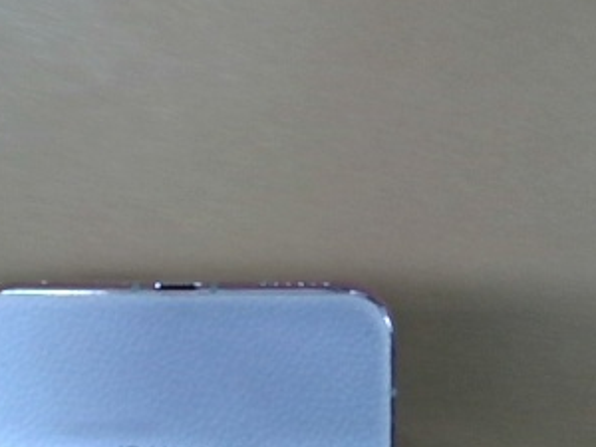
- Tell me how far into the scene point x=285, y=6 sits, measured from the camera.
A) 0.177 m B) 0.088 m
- A
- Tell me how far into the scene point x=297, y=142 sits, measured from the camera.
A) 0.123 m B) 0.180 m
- B
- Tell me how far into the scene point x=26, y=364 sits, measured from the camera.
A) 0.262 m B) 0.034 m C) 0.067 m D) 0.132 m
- D
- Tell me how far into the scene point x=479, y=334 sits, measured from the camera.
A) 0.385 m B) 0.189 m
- B
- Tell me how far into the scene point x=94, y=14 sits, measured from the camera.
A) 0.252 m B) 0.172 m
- B
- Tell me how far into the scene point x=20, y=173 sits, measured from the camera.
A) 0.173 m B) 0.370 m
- A
